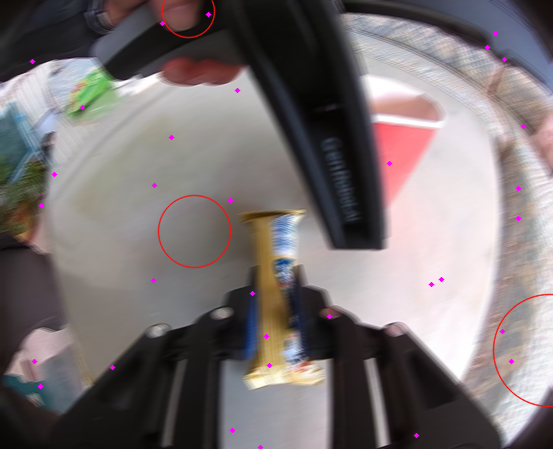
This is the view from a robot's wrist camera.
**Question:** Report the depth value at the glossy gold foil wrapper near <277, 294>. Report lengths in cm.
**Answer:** Approx. 9.6 cm

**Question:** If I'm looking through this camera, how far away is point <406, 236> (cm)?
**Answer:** Approx. 13.9 cm

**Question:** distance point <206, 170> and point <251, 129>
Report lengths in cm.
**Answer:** Approx. 6.7 cm

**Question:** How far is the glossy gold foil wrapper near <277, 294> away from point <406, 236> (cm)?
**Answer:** Approx. 10.9 cm

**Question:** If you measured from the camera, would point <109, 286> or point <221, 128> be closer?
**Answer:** Point <109, 286>

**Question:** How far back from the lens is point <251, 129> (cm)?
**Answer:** Approx. 20.5 cm

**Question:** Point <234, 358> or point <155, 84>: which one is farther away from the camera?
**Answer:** Point <155, 84>

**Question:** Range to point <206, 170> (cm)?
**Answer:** Approx. 18.1 cm

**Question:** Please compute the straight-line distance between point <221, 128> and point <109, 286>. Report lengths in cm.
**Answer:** Approx. 19.3 cm

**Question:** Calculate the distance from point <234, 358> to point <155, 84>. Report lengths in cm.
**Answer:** Approx. 49.3 cm

